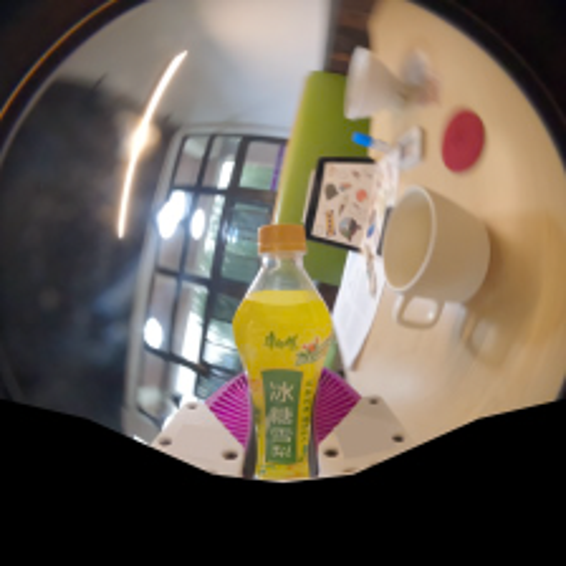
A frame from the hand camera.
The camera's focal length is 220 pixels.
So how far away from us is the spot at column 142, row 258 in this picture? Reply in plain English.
That's 3.0 meters.
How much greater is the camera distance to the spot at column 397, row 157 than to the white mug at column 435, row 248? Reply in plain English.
Around 0.2 meters deeper.
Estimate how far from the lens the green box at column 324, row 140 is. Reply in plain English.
Around 1.0 meters.
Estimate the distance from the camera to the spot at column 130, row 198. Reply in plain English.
I'd say 2.4 meters.
